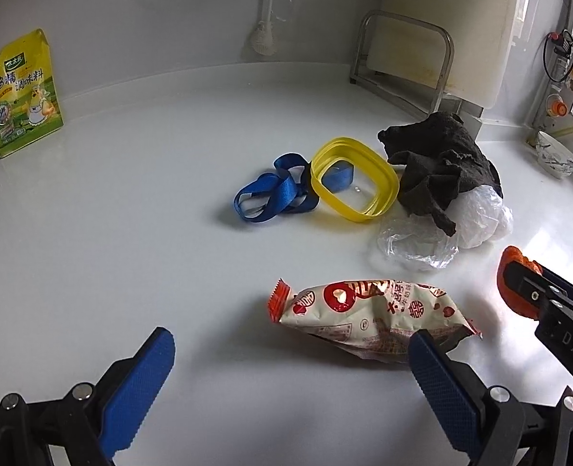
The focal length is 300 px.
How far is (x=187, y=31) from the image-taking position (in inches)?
14.31

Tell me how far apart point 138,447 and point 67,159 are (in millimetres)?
318

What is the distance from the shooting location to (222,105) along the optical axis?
0.384 metres

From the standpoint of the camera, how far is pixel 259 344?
0.493 feet

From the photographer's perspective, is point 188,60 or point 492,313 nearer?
point 492,313

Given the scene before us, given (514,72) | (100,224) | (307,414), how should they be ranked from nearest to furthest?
(307,414)
(100,224)
(514,72)

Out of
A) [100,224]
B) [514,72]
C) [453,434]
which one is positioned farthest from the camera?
[514,72]

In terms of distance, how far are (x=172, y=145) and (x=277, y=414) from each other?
0.909ft

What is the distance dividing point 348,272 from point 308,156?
14.8 centimetres

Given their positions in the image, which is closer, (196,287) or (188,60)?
(196,287)

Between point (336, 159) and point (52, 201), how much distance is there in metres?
0.272

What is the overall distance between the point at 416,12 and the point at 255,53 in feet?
0.941

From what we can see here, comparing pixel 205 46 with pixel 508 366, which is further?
pixel 205 46

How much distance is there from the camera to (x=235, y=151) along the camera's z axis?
11.45 inches

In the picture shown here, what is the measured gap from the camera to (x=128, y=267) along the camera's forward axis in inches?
6.97

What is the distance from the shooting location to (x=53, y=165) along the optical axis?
0.859 feet

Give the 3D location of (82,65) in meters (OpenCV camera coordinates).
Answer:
(-0.311, -0.260, 0.316)

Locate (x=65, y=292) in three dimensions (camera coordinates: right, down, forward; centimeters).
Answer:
(-15.0, 3.8, 15.5)

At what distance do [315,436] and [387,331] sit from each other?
0.217 ft

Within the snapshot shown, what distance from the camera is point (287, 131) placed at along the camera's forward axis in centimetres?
33.2

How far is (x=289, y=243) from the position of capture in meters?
0.205

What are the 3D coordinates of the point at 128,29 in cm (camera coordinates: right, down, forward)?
(-23.7, -30.8, 31.8)

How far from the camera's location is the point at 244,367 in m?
0.140
